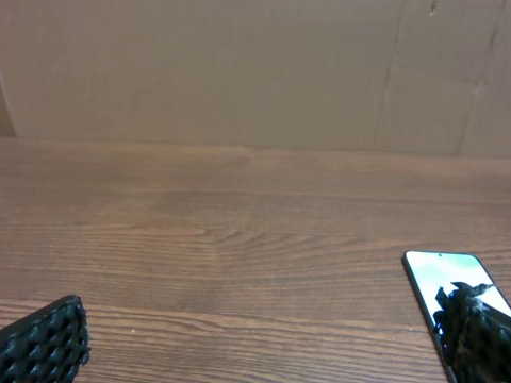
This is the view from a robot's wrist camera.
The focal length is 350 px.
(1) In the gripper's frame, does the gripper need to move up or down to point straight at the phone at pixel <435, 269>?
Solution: down
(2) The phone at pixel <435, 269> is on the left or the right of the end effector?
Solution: right
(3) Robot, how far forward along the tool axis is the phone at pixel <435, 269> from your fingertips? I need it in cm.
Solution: 20.2
